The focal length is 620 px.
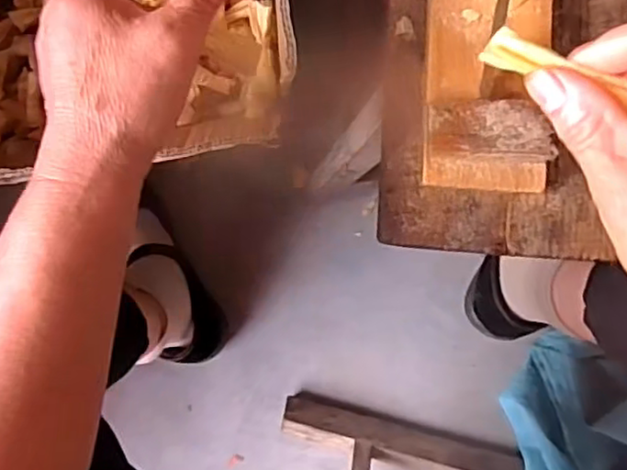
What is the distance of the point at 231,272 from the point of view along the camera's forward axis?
71.1cm

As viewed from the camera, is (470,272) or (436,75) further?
(470,272)

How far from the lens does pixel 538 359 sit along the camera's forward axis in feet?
2.206

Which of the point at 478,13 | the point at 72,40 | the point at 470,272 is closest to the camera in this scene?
the point at 72,40

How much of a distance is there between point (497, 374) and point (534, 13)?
0.483 m

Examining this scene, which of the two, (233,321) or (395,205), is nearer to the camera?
(395,205)

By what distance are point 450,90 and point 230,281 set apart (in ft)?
1.443

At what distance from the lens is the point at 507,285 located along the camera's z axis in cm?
62.3

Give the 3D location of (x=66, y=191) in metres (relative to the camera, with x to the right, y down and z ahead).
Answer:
(-0.097, -0.017, 0.235)

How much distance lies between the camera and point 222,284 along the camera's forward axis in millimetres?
710

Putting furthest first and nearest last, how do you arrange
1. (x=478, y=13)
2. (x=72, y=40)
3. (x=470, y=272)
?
(x=470, y=272)
(x=478, y=13)
(x=72, y=40)

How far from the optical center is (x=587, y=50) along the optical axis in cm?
24.5

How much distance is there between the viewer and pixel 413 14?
345 millimetres

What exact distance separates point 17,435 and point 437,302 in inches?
20.88

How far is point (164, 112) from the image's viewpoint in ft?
0.805

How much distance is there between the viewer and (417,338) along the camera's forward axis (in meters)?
0.722

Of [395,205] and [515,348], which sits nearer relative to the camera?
[395,205]

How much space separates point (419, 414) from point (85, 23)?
60.1 centimetres

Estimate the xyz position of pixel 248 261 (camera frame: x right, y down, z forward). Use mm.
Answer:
(-76, 27, 713)

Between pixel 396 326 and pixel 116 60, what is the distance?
0.541 meters

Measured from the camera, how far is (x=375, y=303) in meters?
0.721

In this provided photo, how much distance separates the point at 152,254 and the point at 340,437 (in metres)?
0.269

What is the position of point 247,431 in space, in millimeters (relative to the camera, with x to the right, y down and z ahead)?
(-77, 211, 722)
